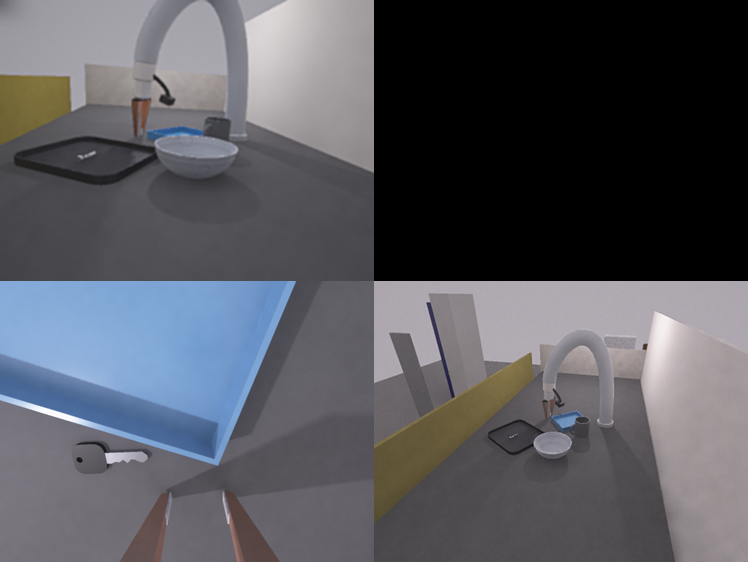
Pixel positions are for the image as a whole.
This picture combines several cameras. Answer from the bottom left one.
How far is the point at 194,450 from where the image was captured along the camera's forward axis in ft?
0.334

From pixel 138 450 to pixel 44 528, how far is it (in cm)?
10.1

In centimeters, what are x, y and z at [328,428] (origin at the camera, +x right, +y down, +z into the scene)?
(8.3, 0.4, 11.7)

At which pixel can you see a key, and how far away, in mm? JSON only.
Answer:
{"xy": [101, 457], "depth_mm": 127}

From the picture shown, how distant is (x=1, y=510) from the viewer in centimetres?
14.9

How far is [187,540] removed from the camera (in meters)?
0.151

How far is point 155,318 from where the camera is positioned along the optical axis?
100 millimetres

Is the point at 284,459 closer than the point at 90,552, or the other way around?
the point at 284,459

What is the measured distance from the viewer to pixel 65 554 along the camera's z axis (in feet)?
0.529

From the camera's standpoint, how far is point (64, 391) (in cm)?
11.4

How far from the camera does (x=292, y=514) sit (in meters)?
0.139

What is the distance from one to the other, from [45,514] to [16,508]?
2.1 centimetres

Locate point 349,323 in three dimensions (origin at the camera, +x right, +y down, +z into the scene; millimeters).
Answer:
(81, -49, 99)

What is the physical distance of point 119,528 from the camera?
0.492 feet

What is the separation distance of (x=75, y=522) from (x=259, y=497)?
0.439 ft

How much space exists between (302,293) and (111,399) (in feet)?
0.365
